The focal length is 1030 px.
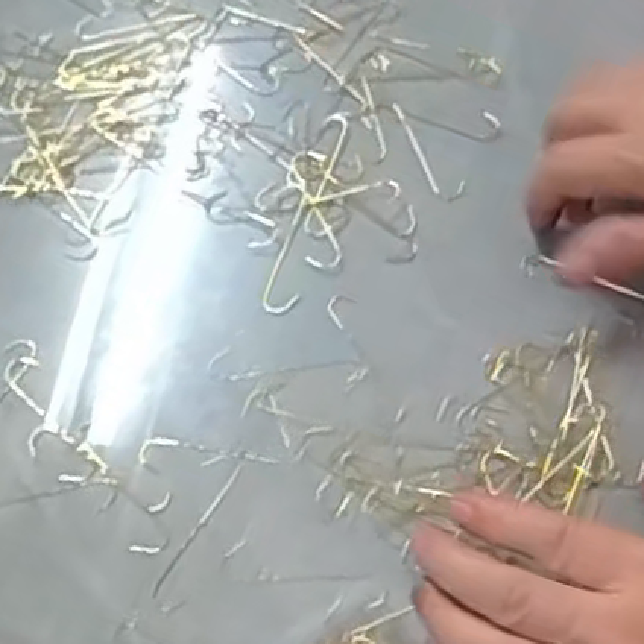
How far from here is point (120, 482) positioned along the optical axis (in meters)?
0.403

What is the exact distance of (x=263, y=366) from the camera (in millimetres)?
420

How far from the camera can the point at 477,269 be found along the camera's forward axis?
0.435 m

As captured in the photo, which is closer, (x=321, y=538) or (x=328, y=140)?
(x=321, y=538)

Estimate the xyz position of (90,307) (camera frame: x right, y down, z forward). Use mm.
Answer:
(-97, -5, 445)

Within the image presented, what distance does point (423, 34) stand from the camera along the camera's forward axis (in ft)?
1.656

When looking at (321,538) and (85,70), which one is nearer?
(321,538)

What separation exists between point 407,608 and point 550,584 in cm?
6.3

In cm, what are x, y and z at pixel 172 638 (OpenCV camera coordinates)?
(-5.4, 11.5, 37.0)

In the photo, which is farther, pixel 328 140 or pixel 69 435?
pixel 328 140

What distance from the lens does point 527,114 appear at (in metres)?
0.472

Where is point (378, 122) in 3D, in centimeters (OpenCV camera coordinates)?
(2.7, -9.1, 47.8)

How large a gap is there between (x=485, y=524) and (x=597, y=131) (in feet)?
0.508

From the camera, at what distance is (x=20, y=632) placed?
377 millimetres

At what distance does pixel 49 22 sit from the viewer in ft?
1.762

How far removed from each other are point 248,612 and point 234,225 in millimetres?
172

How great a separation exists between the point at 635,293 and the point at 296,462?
0.155 metres

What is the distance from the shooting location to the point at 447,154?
0.468 metres

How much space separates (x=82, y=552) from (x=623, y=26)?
34.5 cm

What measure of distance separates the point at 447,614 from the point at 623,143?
0.180 m

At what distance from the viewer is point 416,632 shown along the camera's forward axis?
356 millimetres
